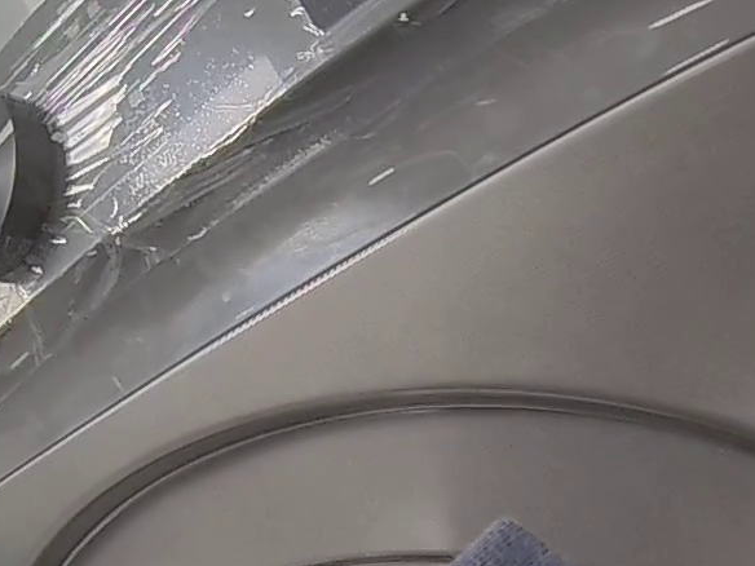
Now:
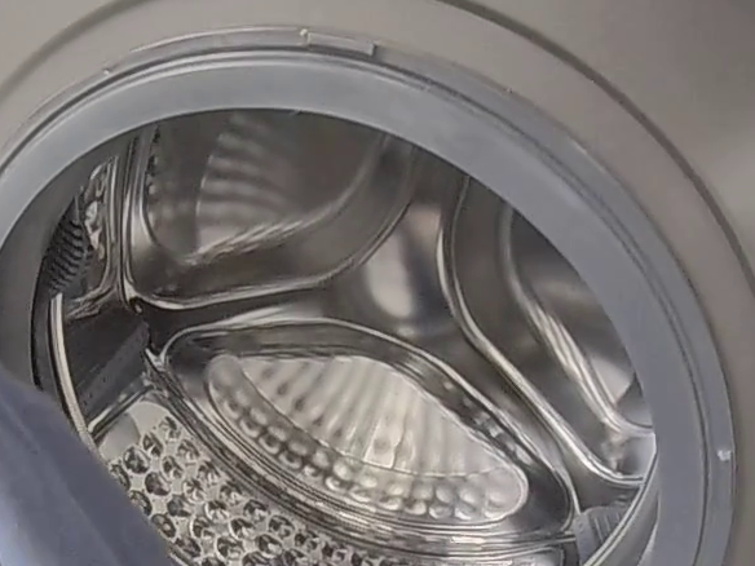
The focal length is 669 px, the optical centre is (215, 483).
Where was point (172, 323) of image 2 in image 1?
out of view
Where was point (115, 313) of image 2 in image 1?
out of view
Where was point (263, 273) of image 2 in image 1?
out of view
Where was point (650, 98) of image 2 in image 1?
out of view
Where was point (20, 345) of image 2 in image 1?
out of view
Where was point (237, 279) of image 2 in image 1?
out of view
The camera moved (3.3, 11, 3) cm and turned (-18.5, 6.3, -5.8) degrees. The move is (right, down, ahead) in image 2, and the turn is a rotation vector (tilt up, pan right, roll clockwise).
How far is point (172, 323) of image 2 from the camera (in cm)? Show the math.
Match in image 1: out of view, so can't triangulate
Depth ≈ 59.8 cm
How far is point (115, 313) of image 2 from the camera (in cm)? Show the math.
Match in image 1: out of view, so can't triangulate
Depth ≈ 57.4 cm
